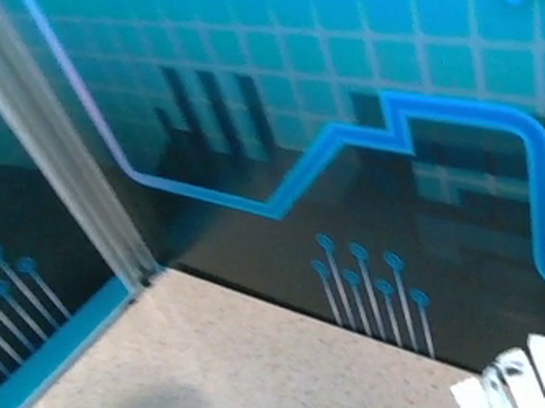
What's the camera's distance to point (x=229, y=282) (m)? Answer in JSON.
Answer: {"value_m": 0.771}
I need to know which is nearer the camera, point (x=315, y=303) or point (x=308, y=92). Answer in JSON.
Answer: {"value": "point (x=308, y=92)"}
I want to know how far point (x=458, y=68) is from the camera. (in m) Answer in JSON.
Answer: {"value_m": 0.382}
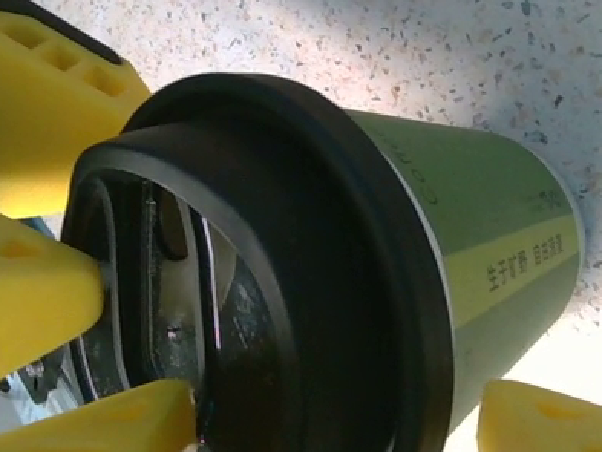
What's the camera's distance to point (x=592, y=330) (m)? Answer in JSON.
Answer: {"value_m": 0.170}
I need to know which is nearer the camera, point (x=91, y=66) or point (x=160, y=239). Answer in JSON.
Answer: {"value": "point (x=160, y=239)"}
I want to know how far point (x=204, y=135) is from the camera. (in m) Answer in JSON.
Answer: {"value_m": 0.091}
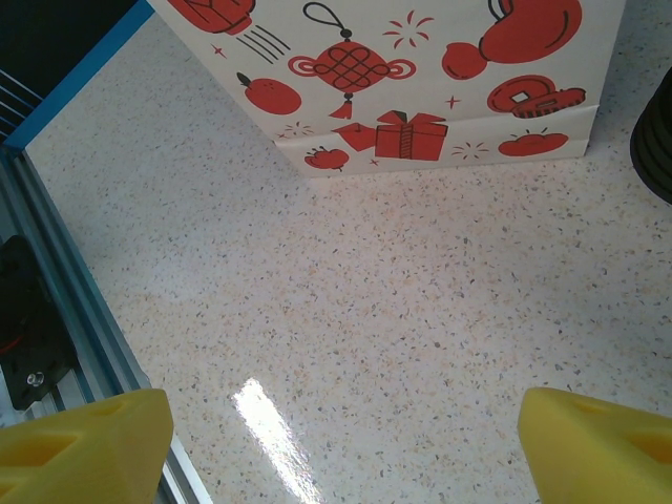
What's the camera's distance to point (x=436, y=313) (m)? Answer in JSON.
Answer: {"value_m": 0.275}
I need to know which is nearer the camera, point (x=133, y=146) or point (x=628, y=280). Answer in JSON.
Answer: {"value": "point (x=628, y=280)"}
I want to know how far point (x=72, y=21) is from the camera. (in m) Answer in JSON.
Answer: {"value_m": 0.557}
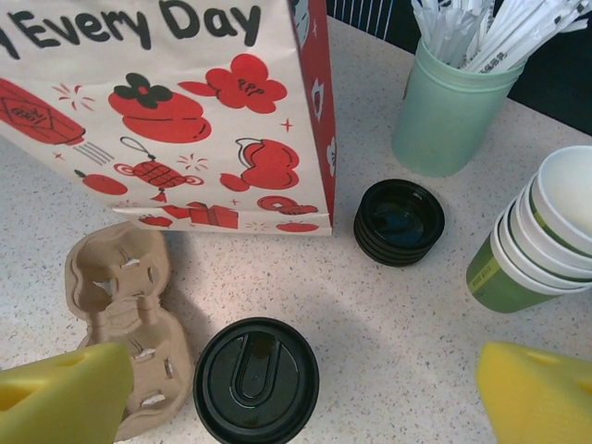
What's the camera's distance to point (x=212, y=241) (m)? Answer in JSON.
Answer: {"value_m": 0.434}
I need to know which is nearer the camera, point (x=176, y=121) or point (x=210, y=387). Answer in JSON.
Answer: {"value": "point (x=176, y=121)"}
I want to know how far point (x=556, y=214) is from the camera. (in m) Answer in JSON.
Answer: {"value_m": 0.236}
